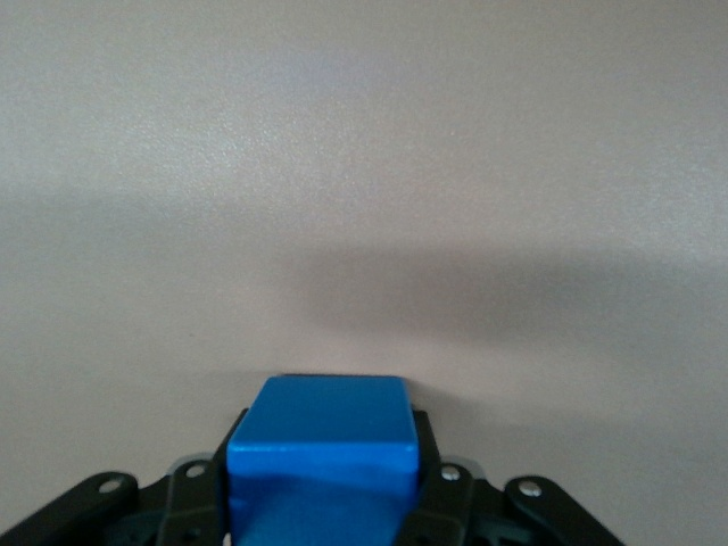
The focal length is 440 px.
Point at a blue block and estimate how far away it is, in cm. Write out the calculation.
Location: (324, 454)
Opposite edges: (228, 460), (418, 460)
Apparent size = 418 - 228 = 190 px
Physical size ≈ 4.8 cm
Depth = focal length · physical size / apparent size = 440 · 4.8 / 190 = 11.1 cm
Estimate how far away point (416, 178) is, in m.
0.145
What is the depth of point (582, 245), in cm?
14.3
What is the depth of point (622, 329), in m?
0.145
